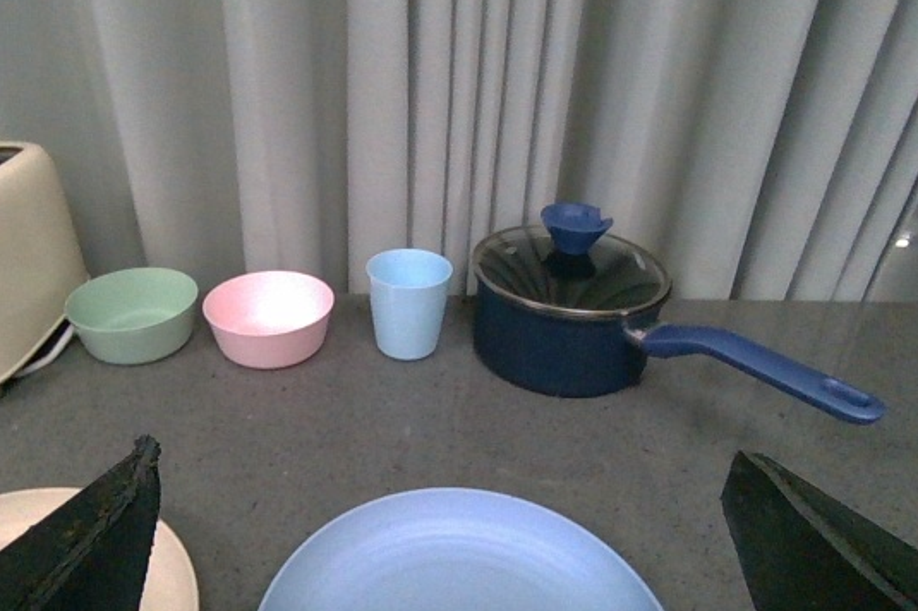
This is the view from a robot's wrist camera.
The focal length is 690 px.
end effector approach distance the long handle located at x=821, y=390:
27.5 cm
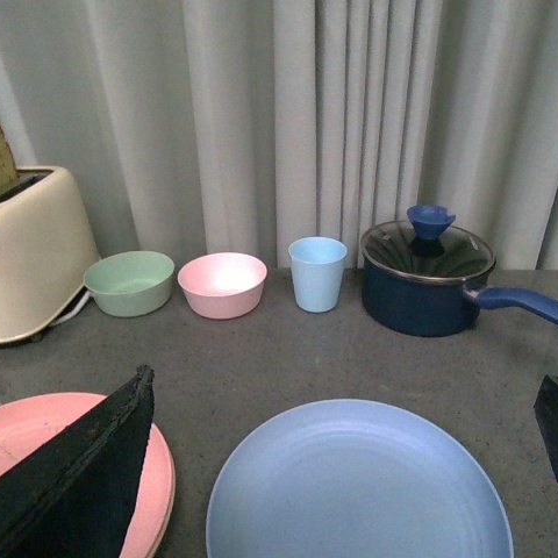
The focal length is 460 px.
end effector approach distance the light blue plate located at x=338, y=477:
18.3 cm
